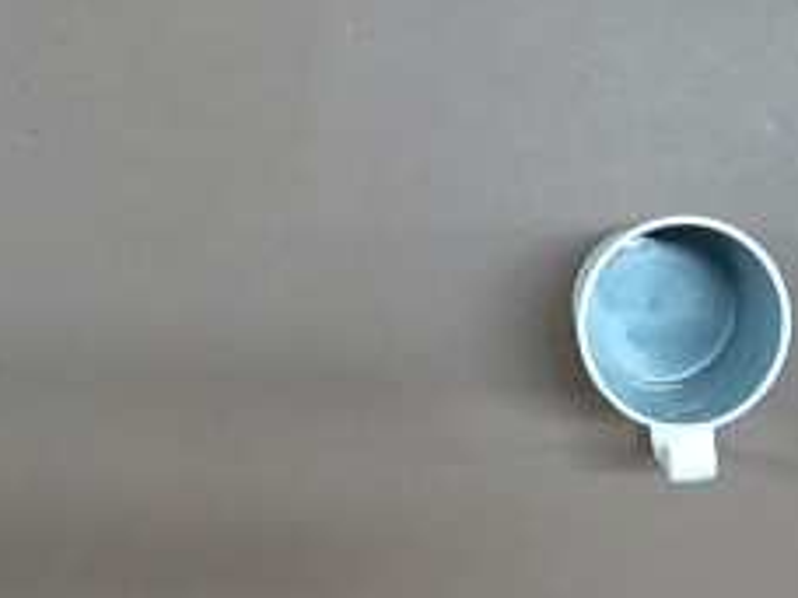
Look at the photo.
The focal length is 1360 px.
Tell me the width of the cup located at (x=684, y=316) in the real world.

Approximately 9.5 cm.

